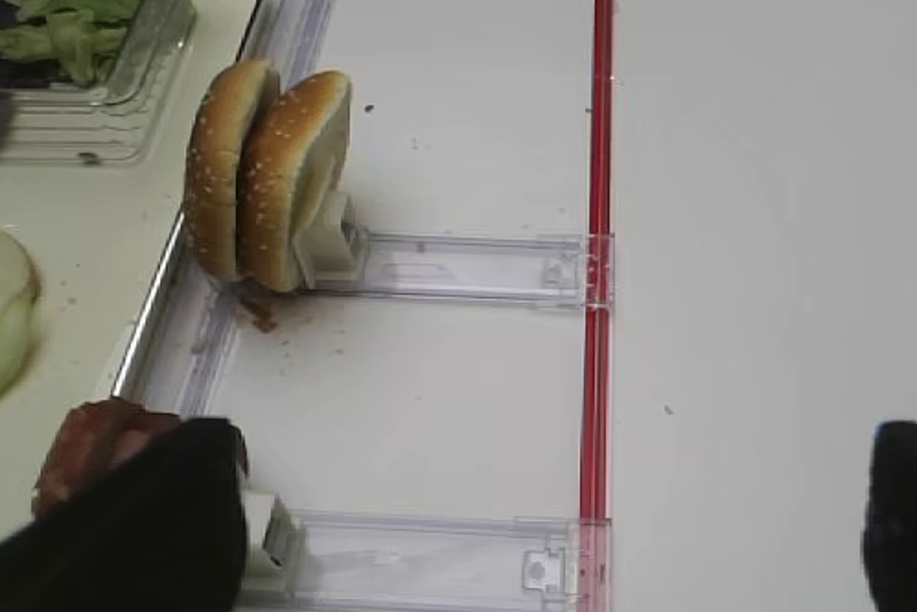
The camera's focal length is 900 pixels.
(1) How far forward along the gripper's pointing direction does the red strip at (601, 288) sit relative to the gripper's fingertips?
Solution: roughly 10.5 inches
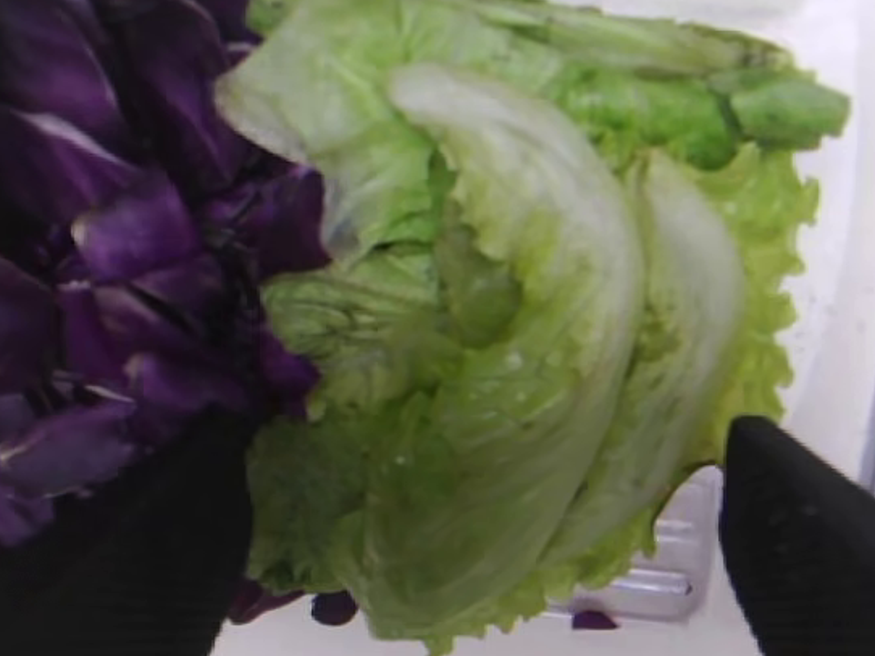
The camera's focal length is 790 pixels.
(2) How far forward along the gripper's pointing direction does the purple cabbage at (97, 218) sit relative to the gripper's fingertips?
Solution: roughly 1.0 inches
